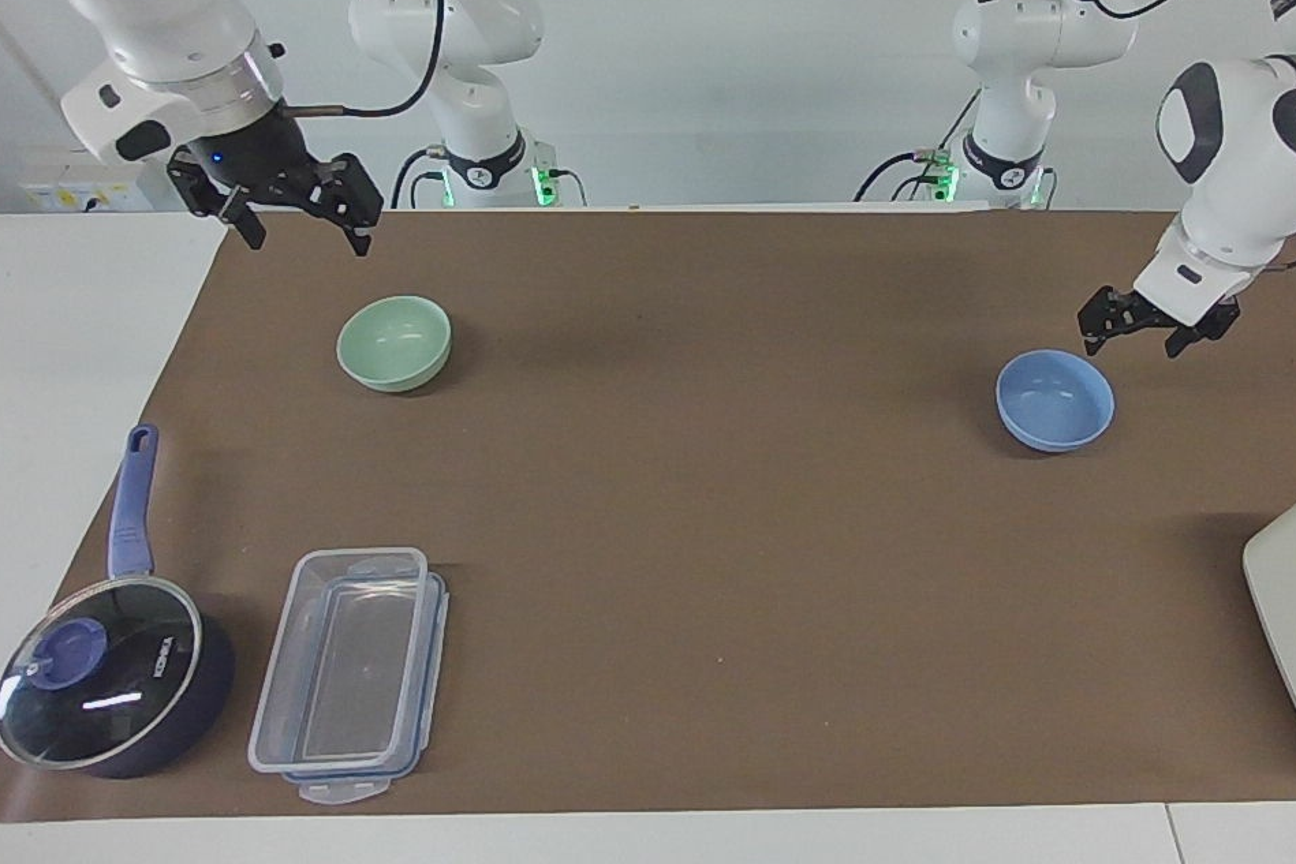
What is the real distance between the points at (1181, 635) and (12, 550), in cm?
126.7
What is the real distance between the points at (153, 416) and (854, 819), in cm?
92.7
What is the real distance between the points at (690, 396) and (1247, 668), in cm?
67.9
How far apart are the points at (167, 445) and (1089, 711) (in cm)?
106.8
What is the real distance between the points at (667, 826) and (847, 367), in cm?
56.4
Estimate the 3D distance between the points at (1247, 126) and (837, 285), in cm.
57.4
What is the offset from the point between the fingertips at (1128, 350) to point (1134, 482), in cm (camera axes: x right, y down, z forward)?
3.4, 15.5, 6.0
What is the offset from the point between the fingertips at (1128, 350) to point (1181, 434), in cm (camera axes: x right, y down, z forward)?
11.3, 10.2, 10.4
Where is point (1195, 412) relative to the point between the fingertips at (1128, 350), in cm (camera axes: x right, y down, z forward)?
14.0, 7.6, 12.2
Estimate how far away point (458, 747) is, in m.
0.81
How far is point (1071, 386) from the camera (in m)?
1.04
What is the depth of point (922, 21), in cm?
168.8
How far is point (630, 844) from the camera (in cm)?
76.8
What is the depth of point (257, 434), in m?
1.01
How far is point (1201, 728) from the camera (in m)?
0.83
